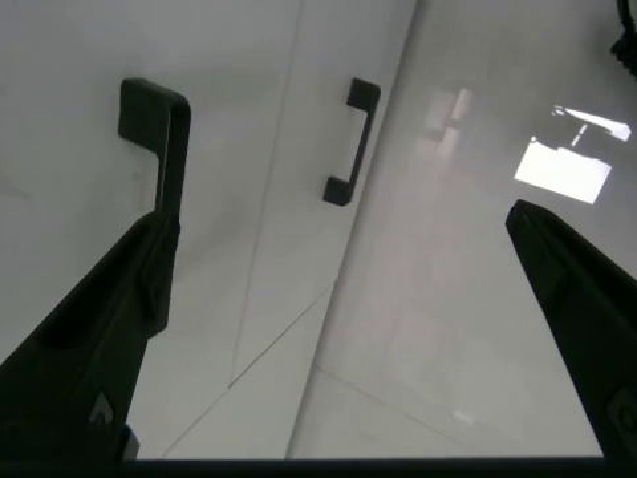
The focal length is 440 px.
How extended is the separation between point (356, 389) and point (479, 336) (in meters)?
0.218

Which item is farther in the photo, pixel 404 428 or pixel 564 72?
pixel 404 428

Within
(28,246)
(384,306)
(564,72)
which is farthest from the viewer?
(384,306)

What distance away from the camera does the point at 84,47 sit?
12.2cm

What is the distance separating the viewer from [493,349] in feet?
1.868

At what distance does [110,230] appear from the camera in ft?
0.514

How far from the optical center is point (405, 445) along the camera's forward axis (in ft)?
2.213

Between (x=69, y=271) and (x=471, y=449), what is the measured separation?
0.638m

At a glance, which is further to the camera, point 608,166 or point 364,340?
point 364,340

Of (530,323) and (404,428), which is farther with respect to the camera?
(404,428)

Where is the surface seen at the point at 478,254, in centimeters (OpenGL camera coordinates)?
(20.0, -2.0, -54.3)

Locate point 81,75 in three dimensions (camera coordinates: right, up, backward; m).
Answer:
(-0.067, 0.047, -0.124)

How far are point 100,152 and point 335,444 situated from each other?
710 mm

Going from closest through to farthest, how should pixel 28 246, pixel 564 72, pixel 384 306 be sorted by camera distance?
pixel 28 246 → pixel 564 72 → pixel 384 306

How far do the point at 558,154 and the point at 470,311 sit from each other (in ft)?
0.713

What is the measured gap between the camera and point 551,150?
47.7 centimetres

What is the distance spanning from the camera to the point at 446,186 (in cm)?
53.6

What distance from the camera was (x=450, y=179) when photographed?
20.95 inches

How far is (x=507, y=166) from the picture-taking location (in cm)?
50.1

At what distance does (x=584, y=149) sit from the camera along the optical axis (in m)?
0.465

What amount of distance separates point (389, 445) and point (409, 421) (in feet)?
0.211

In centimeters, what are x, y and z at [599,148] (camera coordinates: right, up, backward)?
(29.6, 9.5, -45.8)

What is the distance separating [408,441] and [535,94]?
1.702 ft
